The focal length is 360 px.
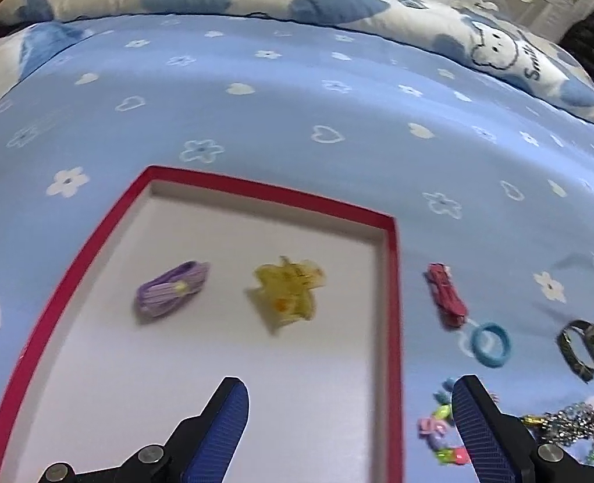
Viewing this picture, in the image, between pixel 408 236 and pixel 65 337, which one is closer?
pixel 65 337

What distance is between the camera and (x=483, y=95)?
65.8 cm

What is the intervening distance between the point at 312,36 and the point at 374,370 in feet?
2.222

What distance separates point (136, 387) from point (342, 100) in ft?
1.371

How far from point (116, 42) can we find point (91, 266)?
21.04 inches

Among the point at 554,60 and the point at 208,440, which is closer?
the point at 208,440

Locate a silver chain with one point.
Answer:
[569,423]

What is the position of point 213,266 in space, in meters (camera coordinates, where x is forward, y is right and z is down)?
(0.248, -0.059, 0.016)

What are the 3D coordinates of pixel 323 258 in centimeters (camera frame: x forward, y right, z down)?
(26.8, 1.9, 1.2)

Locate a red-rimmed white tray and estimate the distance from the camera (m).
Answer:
[394, 298], 0.224 m

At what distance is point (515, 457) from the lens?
5.9 centimetres

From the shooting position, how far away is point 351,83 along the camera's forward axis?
1.680 ft

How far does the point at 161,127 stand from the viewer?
357 mm

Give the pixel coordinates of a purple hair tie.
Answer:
(173, 290)

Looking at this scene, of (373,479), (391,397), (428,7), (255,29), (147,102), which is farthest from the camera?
(428,7)

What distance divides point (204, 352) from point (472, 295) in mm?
211

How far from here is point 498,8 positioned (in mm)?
1136

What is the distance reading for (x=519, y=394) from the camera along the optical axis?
0.680 feet

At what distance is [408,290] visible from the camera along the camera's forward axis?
26.1cm

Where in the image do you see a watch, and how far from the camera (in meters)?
(586, 348), 0.247 meters

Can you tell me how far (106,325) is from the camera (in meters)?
0.201

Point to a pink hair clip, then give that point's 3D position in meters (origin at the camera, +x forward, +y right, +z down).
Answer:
[445, 295], at (0.256, 0.112, 0.040)

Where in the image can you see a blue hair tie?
(490, 345)
